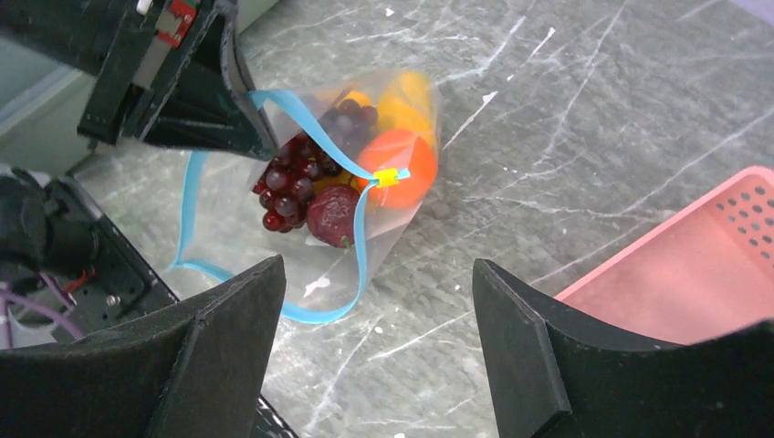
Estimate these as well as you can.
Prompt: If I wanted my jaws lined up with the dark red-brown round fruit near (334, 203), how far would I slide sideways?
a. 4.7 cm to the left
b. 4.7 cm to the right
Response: a

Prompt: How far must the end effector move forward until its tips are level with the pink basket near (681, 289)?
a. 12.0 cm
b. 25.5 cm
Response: a

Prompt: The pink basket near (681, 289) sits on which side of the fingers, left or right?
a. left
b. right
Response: b

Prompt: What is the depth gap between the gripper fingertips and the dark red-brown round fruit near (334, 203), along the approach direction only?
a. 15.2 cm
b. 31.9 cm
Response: a

